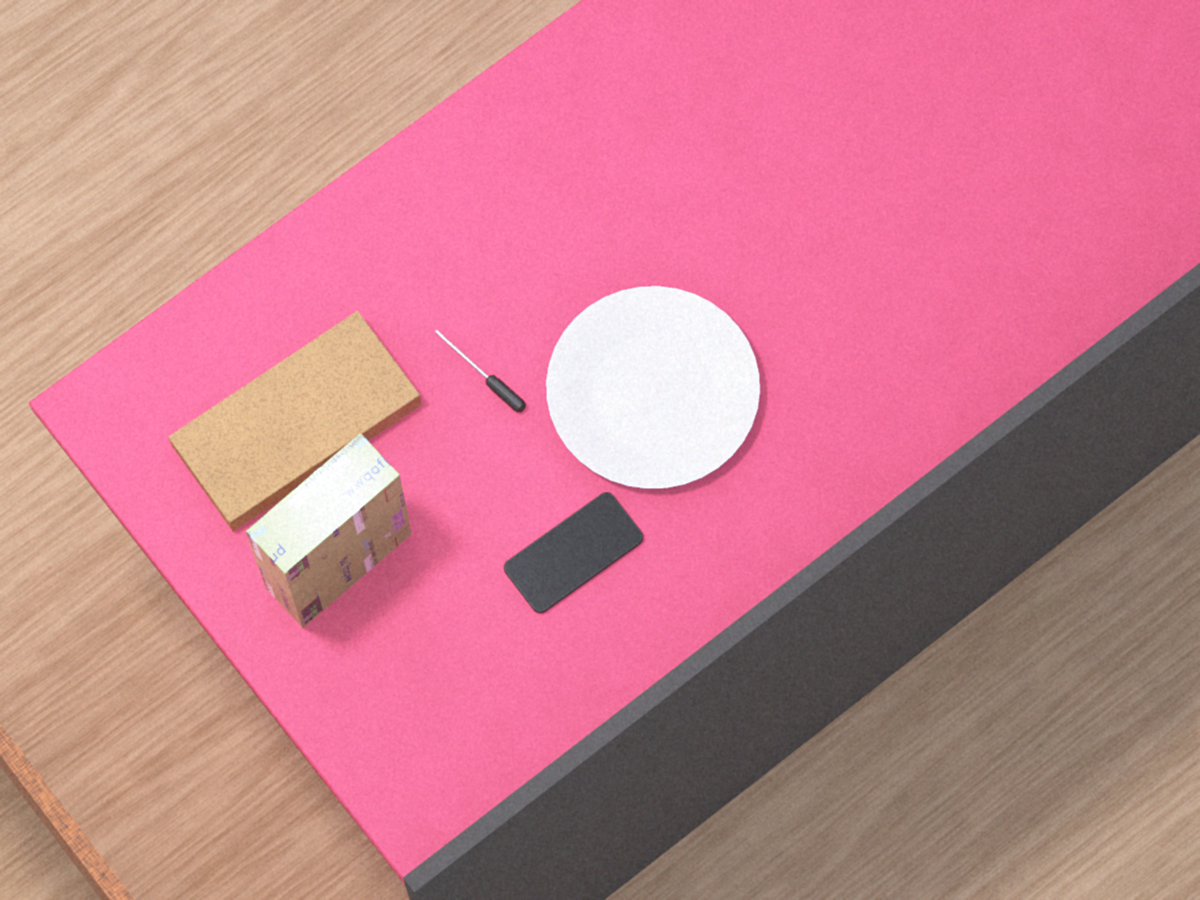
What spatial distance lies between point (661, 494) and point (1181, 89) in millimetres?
778

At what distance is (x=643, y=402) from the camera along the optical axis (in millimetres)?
4324

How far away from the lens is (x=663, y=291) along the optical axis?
434.4cm

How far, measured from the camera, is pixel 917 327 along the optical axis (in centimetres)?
435.2

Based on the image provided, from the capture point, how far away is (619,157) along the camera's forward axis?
4419 mm

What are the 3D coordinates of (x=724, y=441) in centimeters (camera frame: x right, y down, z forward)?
(14.0, -1.0, 429.5)

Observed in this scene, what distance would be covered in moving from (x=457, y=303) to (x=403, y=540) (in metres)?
0.288

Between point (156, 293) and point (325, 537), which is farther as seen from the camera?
point (156, 293)

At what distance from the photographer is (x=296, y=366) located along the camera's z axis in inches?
169.54

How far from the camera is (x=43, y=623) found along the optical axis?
4.940m

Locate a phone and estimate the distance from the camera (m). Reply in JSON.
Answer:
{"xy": [573, 552], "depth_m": 4.266}

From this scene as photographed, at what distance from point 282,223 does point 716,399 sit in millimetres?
542

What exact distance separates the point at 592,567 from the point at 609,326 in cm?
28.4

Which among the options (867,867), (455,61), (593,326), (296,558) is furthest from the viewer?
(455,61)

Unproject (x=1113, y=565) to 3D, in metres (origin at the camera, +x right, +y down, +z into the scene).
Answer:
(0.664, 0.149, 4.947)

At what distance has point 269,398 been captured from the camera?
4.295 m

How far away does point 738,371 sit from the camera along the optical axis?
4321 millimetres

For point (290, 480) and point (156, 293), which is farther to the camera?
point (156, 293)
